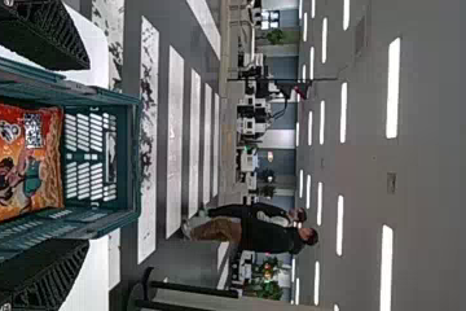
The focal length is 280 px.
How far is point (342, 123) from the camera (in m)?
5.987
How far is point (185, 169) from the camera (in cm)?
399.2
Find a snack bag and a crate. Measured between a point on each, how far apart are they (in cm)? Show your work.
Snack bag: at (14, 136), depth ~ 37.0 cm
Crate: at (101, 126), depth ~ 48.7 cm
Difference in the image plane ~ 8.1 cm
Depth difference = 48.7 - 37.0 = 11.7 cm
Straight-line distance = sqrt(difference in the image plane**2 + depth difference**2) = sqrt(8.1**2 + 11.7**2) = 14.2 cm
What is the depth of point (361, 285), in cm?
455.1
